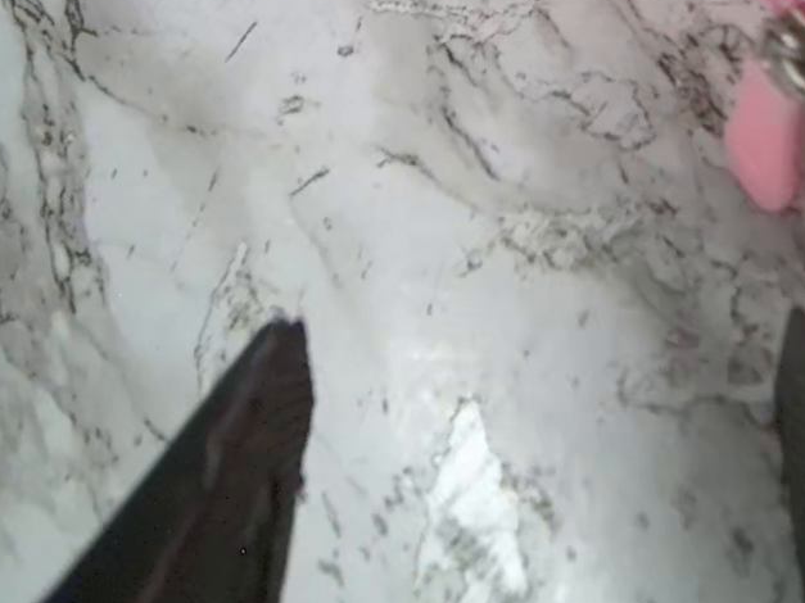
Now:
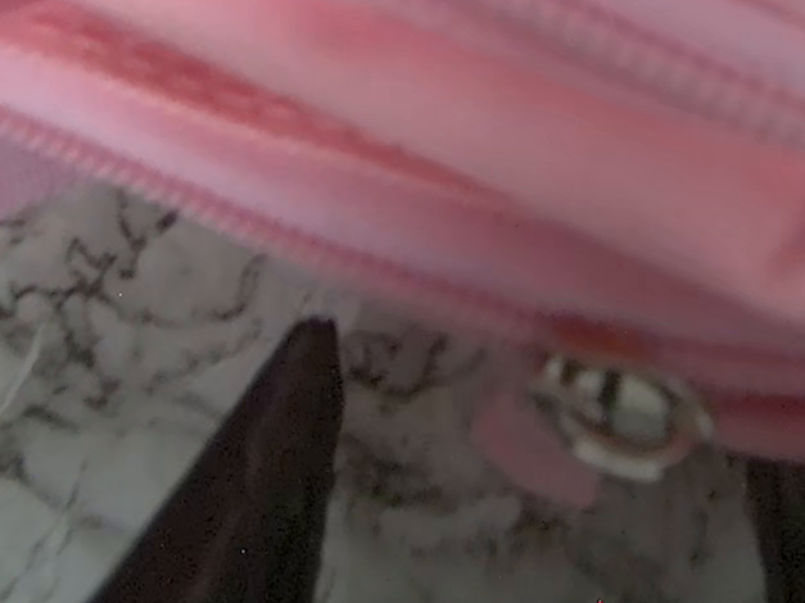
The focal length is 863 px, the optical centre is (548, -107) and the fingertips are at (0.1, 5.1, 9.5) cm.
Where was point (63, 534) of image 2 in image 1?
[528, 9]
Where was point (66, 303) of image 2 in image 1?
out of view
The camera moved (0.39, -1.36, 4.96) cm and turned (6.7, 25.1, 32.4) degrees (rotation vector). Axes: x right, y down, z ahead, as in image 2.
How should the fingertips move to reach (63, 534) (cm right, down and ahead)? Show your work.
Same point in image 1: (528, 9)
Lens distortion: small, but non-square pixels can throw off triangulation
Depth by eye ≈ 10.6 cm
Right of the camera ≈ -6.0 cm
Down from the camera ≈ 7.4 cm
From the fingertips = (right, down, depth) − fingertips = (-6.0, 7.4, 10.6) − (0.1, 5.1, 9.5) = (-6.1, 2.3, 1.1) cm
Between the fingers? no
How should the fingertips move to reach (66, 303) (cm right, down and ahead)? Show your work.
Same point in image 1: out of view, so can't triangulate
Depth by eye ≈ 11.3 cm
Right of the camera ≈ -6.3 cm
Down from the camera ≈ 5.0 cm
From the fingertips = (right, down, depth) − fingertips = (-6.3, 5.0, 11.3) − (0.1, 5.1, 9.5) = (-6.4, -0.1, 1.8) cm
Between the fingers? no
